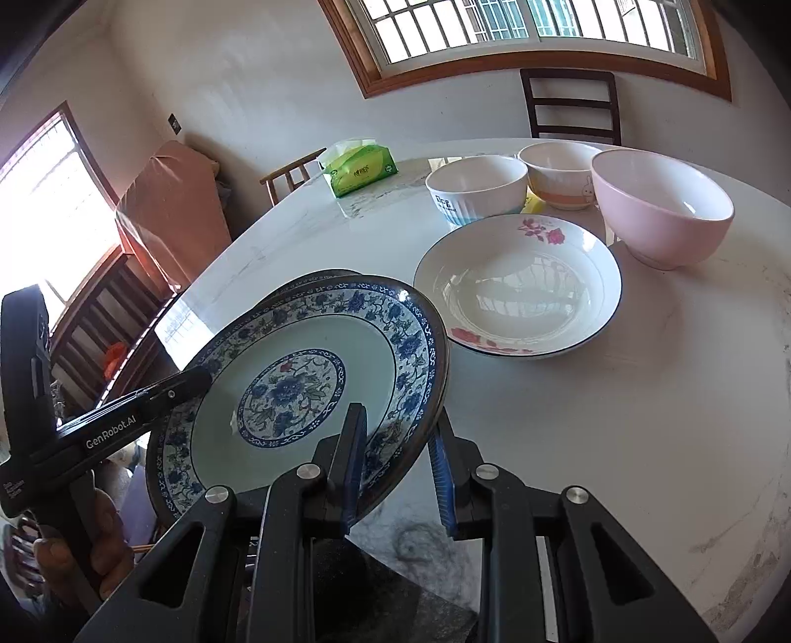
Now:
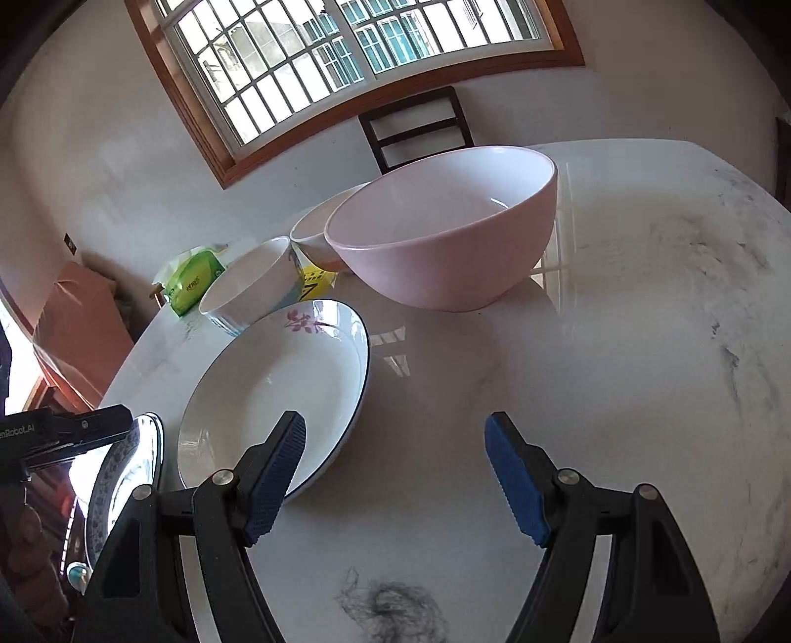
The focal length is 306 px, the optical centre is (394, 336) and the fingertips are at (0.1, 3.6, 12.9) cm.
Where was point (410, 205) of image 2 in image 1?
[641, 180]
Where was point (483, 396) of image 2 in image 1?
[670, 325]
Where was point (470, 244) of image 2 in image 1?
[699, 230]
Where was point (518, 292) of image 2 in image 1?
[687, 268]
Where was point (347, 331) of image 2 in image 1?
[586, 252]
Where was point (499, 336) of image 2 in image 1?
[676, 293]
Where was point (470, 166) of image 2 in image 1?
[676, 173]
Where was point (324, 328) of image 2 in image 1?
[558, 241]
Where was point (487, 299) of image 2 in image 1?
[672, 266]
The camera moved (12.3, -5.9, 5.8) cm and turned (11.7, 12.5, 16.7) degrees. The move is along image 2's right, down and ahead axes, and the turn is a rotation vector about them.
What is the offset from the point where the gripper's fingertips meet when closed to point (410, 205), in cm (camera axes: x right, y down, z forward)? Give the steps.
Same point in image 1: (641, 180)
Lens distortion: too large to triangulate
Depth ~ 22.6 cm
Right of the camera ~ 1.2 cm
Down from the camera ~ -10.3 cm
From the fingertips = (right, down, depth) - fingertips = (1.2, -10.3, 22.6) - (0.1, 3.6, 12.9) = (1.1, -13.9, 9.7) cm
Would the fingertips close on that exact spot? no
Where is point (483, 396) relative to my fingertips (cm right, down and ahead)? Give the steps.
Same point in image 1: (670, 325)
Lens distortion: too large to triangulate
Depth ~ 15.3 cm
Right of the camera ~ 4.7 cm
Down from the camera ~ 3.1 cm
From the fingertips = (right, down, depth) - fingertips = (4.7, 3.1, 15.3) - (0.1, 3.6, 12.9) = (4.6, -0.5, 2.4) cm
Would the fingertips close on that exact spot? no
